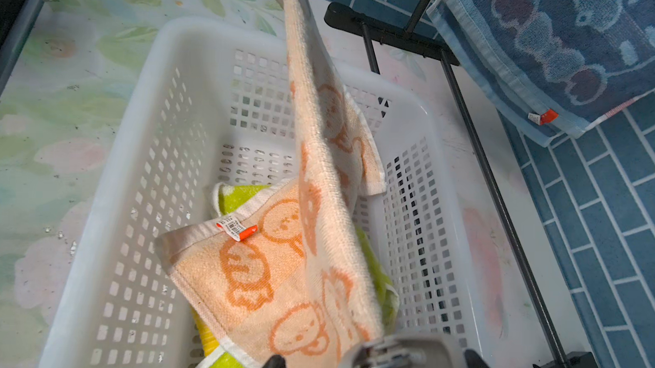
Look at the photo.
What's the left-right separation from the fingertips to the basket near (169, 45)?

0.152 m left

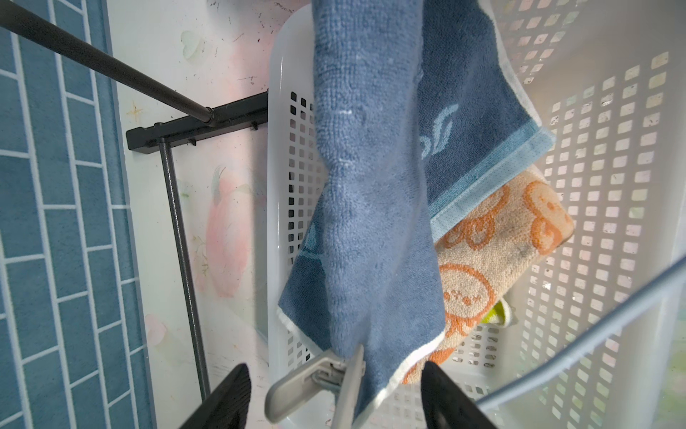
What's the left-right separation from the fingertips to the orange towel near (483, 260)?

0.113 m right

